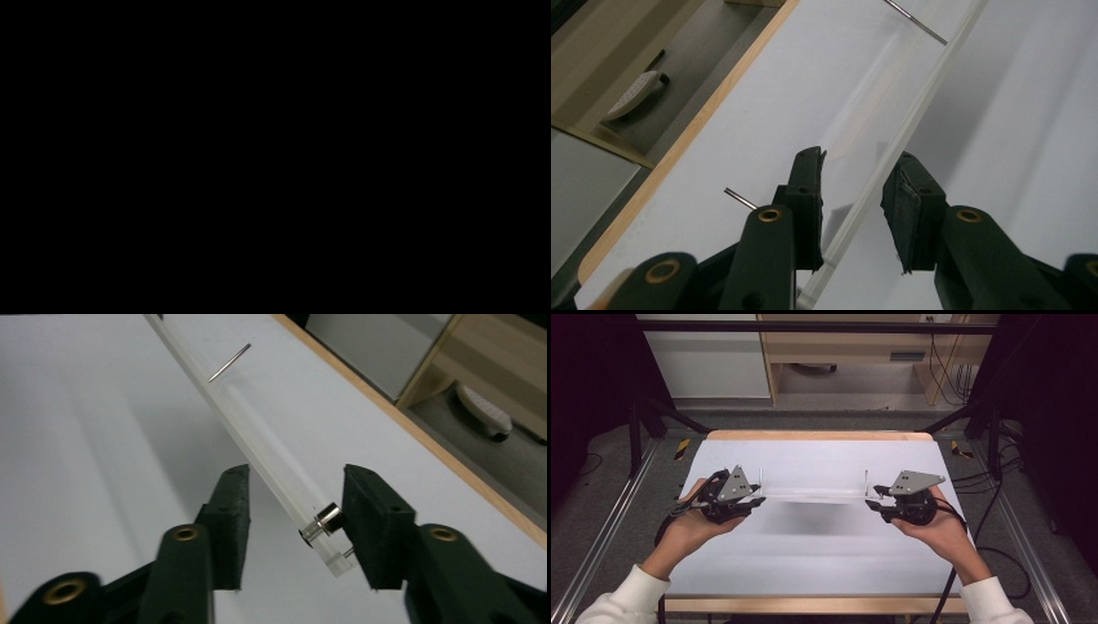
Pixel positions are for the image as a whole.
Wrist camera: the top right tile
Q1. Compute the depth of the spot at (x=1037, y=202) in camera coordinates. Report lengths in mm. No need to be exact.
A1. 227 mm

Q2. the spot at (x=1068, y=106) further from lens than the spot at (x=662, y=165)
A2. no

Q3. Is it the spot at (x=805, y=210) or the spot at (x=737, y=145) that's closer to the camera?
A3. the spot at (x=805, y=210)

Q4. What's the depth to the spot at (x=910, y=34)? Report lengths in mm. No need to be exact.
A4. 360 mm

Q5. What distance separates the spot at (x=737, y=145) from the spot at (x=805, y=210)? Report lengths in mm. No need to be exact.
A5. 330 mm

Q6. From where this photo was taken, how far away is the spot at (x=838, y=81)? Report lengths in mm. No need to be exact.
A6. 369 mm

